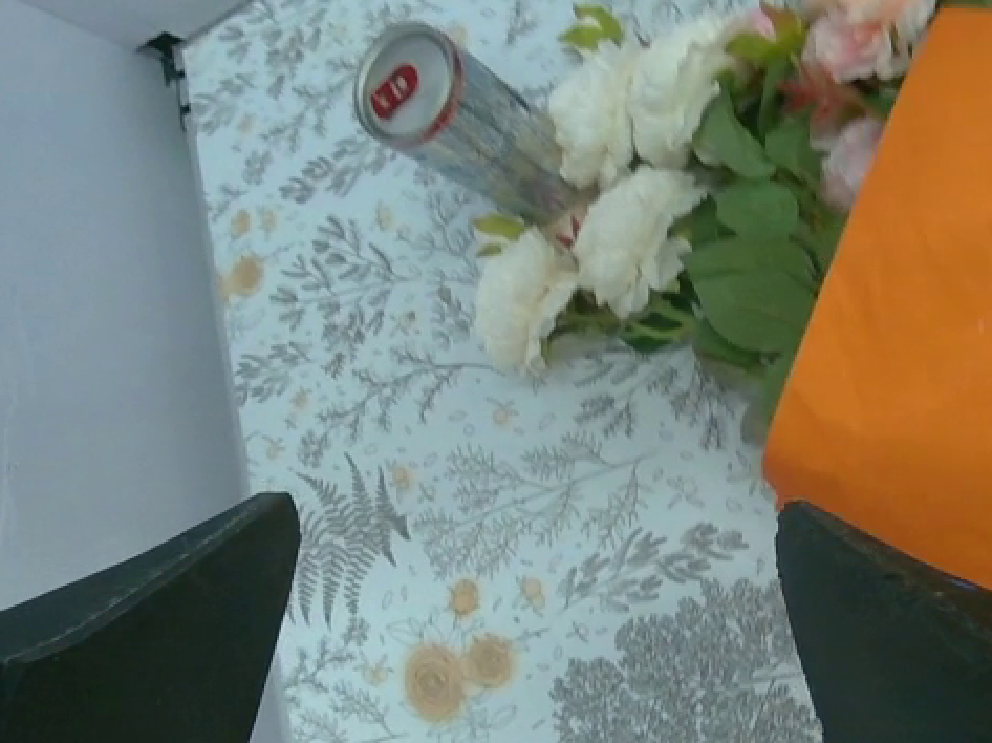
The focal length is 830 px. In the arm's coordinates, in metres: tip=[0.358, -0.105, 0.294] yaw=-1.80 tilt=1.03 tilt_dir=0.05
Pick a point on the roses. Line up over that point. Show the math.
Roses: at (632, 223)
Spot straight below the gripper: (781, 506)
Gap right in the picture ≈ -0.056 m
Gap up in the picture ≈ 0.129 m
Picture right, in the arm's axes = (cos(yaw), sin(yaw)) = (cos(-1.80), sin(-1.80)) = (-0.227, -0.974)
Picture up, in the arm's axes = (-sin(yaw), cos(yaw)) = (0.974, -0.227)
Move = gap right * picture right + gap up * picture up = -0.056 * (-0.227, -0.974) + 0.129 * (0.974, -0.227) = (0.138, 0.025) m
New position = tip + move = (0.358, -0.105) + (0.138, 0.025) = (0.496, -0.080) m
Length of the move = sqrt(0.138^2 + 0.025^2) = 0.140 m
Lined up before moving (within 0.02 m)? 0.140 >= 0.02, so no
